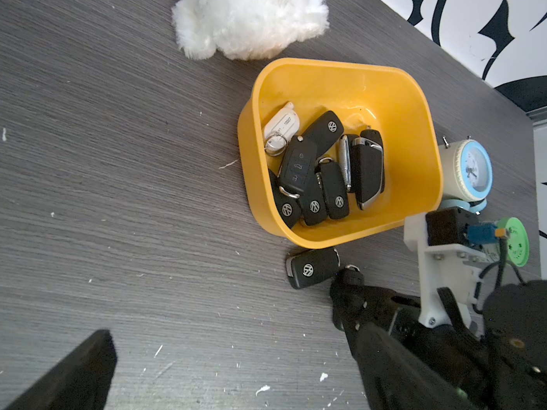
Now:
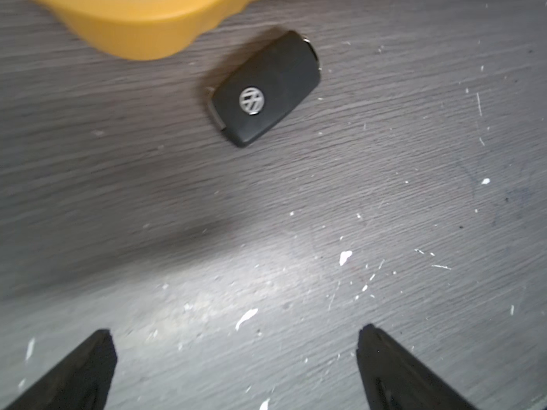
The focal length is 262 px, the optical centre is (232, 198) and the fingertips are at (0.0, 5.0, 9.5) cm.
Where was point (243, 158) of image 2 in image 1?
[291, 293]
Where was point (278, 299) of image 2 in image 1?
[282, 386]
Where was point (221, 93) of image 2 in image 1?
[296, 260]
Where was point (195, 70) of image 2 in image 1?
[285, 242]
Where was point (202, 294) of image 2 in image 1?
[247, 361]
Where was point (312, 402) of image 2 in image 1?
out of view
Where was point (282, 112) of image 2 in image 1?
[318, 280]
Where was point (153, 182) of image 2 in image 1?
[248, 286]
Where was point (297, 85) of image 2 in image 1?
[328, 271]
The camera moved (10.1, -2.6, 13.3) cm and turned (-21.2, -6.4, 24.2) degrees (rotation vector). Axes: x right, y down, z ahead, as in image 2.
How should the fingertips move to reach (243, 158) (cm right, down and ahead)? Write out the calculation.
Match in image 1: (291, 293)
Lens distortion: small
With the camera's turn undone = (291, 293) rotated by (21.2, 6.4, -24.2) degrees = (333, 158)
Shift in x = 333 - 243 = 90 px
Pixels from centre = 333 - 232 = 101 px
Depth = (focal length * move right - pixels from centre * move ahead) / shift = (262 * 10.1 - 101 * 13.3) / 90 = (2646.2 - 1343.3) / 90 = 1302.9 / 90 = 14.5 cm
Right of the camera = (x - centre x) * depth / focal length = (243 - 232) * 14.5 / 262 = 0.6 cm
Down from the camera = (y - centre y) * depth / focal length = (158 - 198) * 14.5 / 262 = -2.2 cm
Offset = (right, down, depth) - fingertips = (0.6, -2.2, 14.5) - (0.0, 5.0, 9.5) = (0.6, -7.2, 5.0) cm
Would closing now pinch that exact spot? no
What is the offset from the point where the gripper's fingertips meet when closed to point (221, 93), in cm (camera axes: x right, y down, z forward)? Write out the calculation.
Match in image 1: (296, 260)
Lens distortion: small
With the camera's turn undone = (296, 260) rotated by (21.2, 6.4, -24.2) degrees = (328, 126)
Shift in x = 328 - 221 = 107 px
Pixels from centre = 328 - 232 = 96 px
Depth = (focal length * move right - pixels from centre * move ahead) / shift = (262 * 10.1 - 96 * 13.3) / 107 = (2646.2 - 1276.8) / 107 = 1369.4 / 107 = 12.8 cm
Right of the camera ~ -0.6 cm
Down from the camera ~ -4.8 cm
Offset = (right, down, depth) - fingertips = (-0.6, -4.8, 12.8) - (0.0, 5.0, 9.5) = (-0.6, -9.8, 3.3) cm
Would closing now pinch that exact spot? no
